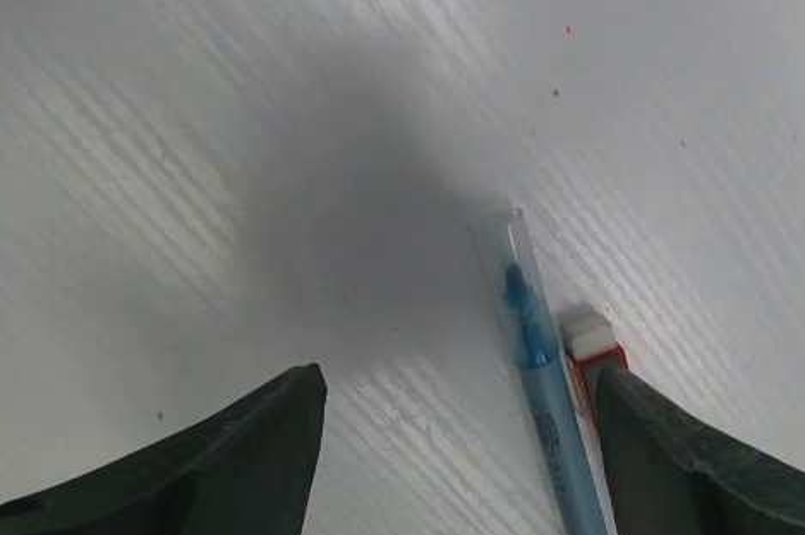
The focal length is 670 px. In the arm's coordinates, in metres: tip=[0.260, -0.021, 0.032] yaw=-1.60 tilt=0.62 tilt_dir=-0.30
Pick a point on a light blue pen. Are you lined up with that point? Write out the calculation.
Light blue pen: pixel (502, 235)
Spot straight below the gripper: (445, 348)
Gap right in the picture ≈ 0.014 m
Gap up in the picture ≈ 0.029 m
Picture right, in the arm's axes = (cos(yaw), sin(yaw)) = (cos(-1.60), sin(-1.60)) = (-0.029, -1.000)
Picture up, in the arm's axes = (-sin(yaw), cos(yaw)) = (1.000, -0.029)
Move = gap right · picture right + gap up · picture up = 0.014 · (-0.029, -1.000) + 0.029 · (1.000, -0.029) = (0.029, -0.015) m
Goal = tip + move = (0.260, -0.021) + (0.029, -0.015) = (0.289, -0.036) m
Length of the move = √(0.029² + (-0.015)²) = 0.033 m
Lined up (within 0.02 m)? 0.033 ≥ 0.02, so no
